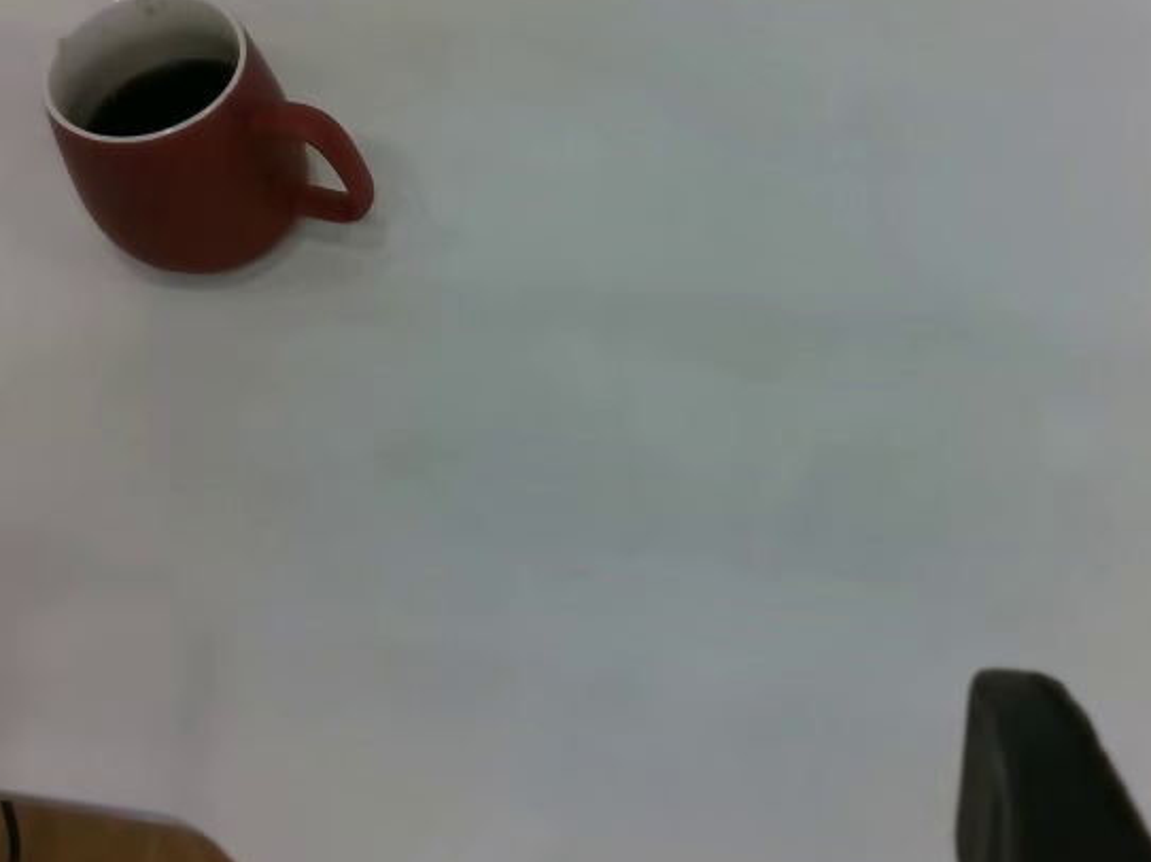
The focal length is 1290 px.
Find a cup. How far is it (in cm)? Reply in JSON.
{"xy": [181, 181], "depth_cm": 52.0}
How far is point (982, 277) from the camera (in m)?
0.58
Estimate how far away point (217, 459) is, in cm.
53.0
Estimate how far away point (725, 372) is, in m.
0.55
